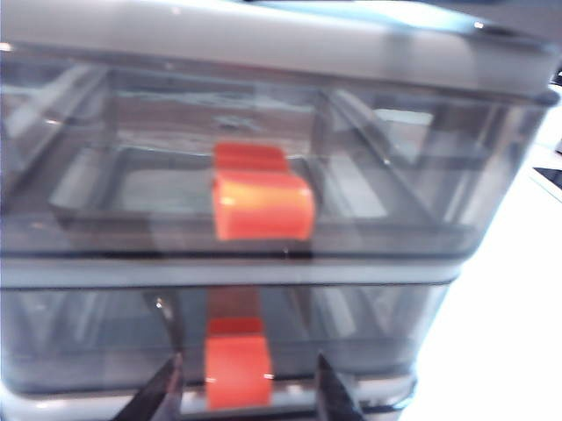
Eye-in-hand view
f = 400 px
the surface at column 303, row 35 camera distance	7 cm
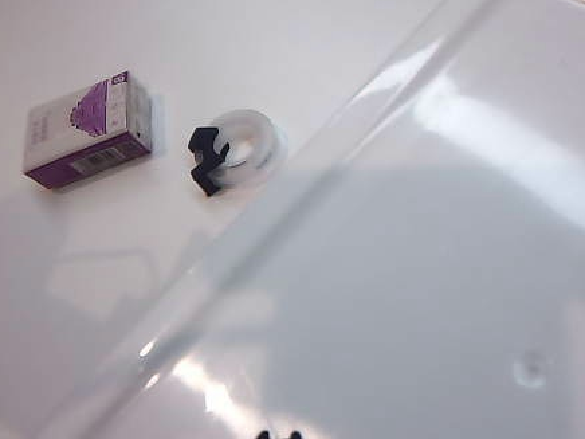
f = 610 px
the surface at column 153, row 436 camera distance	30 cm
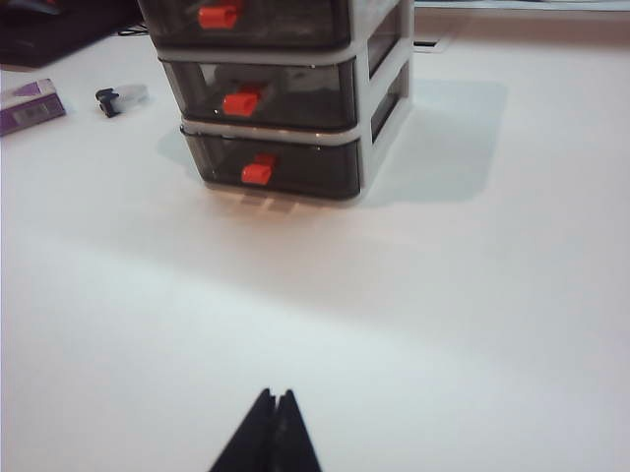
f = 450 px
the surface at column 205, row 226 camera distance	31 cm
